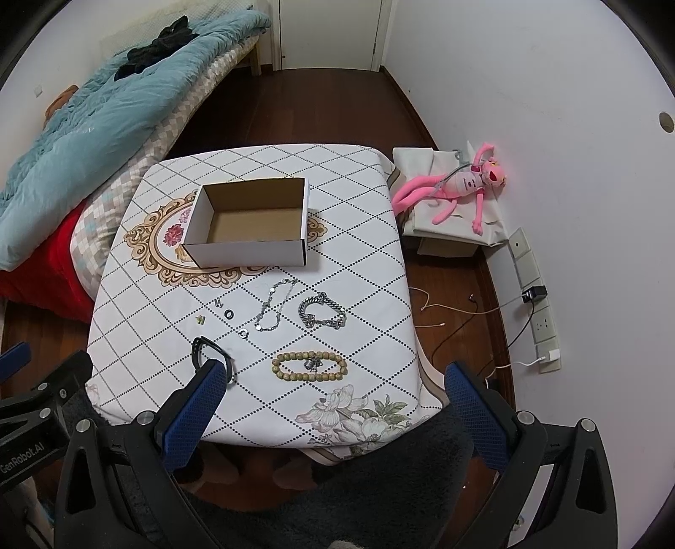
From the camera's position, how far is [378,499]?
24.0 cm

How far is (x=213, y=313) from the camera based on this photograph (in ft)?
1.158

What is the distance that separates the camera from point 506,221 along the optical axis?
70.3cm

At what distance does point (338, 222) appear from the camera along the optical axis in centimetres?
43.0

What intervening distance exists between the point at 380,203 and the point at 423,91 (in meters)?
1.250

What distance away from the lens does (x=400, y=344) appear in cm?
35.1

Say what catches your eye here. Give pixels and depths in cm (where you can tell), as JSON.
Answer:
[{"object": "chunky silver bracelet", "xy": [323, 313]}, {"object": "pink plush toy", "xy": [460, 186], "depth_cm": 75.8}, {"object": "table", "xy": [371, 270], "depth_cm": 39.6}, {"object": "thin silver chain", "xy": [274, 306]}, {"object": "open cardboard box", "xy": [249, 224], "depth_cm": 41.6}, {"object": "beaded bracelet", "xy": [310, 366]}]

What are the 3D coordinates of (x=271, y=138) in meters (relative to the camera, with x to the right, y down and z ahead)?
(-0.334, -0.781, 1.179)

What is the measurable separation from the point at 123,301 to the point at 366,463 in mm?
468

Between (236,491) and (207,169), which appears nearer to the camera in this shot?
(207,169)

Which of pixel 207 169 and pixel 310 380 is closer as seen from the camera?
pixel 310 380

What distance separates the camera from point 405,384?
32.8cm

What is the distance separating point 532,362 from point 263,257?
0.782 meters

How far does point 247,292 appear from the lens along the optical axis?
0.370 metres

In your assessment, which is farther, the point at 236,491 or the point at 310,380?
the point at 236,491

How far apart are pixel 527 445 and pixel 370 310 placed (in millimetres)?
323

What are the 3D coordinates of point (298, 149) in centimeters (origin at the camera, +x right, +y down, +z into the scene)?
(-8.0, -29.8, 50.6)

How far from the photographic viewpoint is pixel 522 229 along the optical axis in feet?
2.078
